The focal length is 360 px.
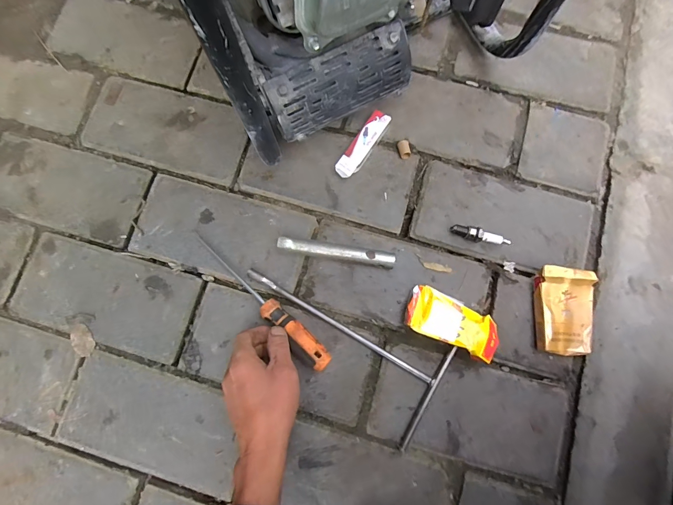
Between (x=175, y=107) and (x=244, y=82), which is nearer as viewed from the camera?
(x=244, y=82)

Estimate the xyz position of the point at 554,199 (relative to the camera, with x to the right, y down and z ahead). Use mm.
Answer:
(304, -74, 498)

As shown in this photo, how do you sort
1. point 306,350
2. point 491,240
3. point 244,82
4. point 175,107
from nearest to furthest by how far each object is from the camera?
point 244,82 < point 306,350 < point 491,240 < point 175,107

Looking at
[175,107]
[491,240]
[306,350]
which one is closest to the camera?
[306,350]

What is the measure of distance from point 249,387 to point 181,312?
17.2cm

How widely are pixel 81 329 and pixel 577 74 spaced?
0.789 meters

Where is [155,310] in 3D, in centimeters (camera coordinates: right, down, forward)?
(-23.8, 7.6, 47.1)

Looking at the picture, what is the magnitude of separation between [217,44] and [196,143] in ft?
1.008

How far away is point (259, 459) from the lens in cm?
32.6

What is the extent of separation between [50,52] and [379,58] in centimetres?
52.5

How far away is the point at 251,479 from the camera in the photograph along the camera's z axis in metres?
0.319

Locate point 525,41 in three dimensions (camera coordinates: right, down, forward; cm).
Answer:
(23.2, -25.9, 43.9)

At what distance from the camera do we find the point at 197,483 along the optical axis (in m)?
0.444

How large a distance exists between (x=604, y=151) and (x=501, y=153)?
149 millimetres

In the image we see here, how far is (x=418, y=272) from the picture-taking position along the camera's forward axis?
1.555 feet

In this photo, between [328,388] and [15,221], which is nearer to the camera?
[328,388]

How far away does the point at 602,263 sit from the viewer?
48.1 cm

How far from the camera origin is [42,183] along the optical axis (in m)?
0.513

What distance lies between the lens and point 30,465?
45.2 cm

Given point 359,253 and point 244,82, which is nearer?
point 244,82

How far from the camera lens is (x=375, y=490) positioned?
1.432 ft

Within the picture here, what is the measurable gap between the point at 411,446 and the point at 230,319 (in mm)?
278

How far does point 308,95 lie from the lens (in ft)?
1.281
